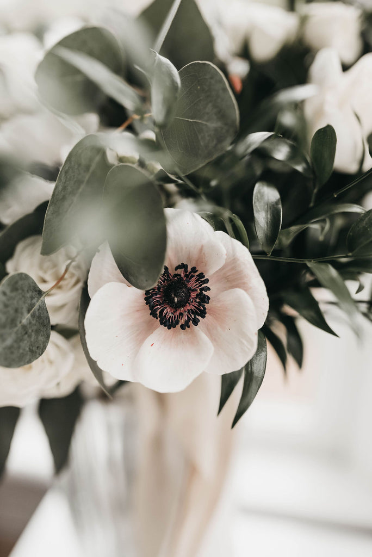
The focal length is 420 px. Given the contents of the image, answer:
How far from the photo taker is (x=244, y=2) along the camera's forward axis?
452mm

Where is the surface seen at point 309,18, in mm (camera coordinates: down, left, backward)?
(-256, -121, -416)

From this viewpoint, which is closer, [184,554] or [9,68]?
[9,68]

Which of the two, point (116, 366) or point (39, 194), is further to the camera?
point (39, 194)

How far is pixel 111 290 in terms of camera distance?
10.1 inches

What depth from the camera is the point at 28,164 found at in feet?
1.12

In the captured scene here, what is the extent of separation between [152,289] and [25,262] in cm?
10

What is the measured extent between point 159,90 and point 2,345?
0.16 metres

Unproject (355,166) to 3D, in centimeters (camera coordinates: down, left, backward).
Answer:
(-10, -15, -38)

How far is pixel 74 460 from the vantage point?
587 millimetres

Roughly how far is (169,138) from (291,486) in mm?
860

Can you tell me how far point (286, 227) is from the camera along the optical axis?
1.13ft

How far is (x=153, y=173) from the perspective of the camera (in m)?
0.32

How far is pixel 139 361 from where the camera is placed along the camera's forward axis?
0.26m

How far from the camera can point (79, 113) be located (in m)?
0.37

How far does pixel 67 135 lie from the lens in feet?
1.19

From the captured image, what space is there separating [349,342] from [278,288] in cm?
53

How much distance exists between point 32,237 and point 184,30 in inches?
7.5

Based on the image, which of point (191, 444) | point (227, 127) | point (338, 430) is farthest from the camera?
point (338, 430)

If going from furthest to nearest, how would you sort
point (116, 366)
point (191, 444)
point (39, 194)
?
point (191, 444) → point (39, 194) → point (116, 366)

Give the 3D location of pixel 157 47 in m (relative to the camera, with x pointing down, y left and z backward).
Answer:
(-0.16, 0.02, -0.29)

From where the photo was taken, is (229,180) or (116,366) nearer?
(116,366)

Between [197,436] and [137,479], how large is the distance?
0.50 ft
